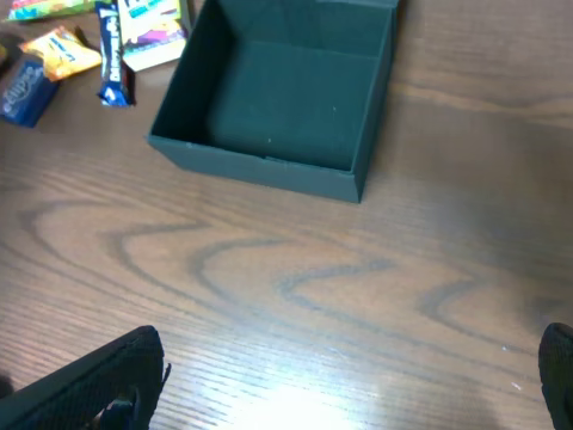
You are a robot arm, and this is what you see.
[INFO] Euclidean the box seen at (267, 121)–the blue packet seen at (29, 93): 28 cm.
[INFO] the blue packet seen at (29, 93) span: 7 cm.
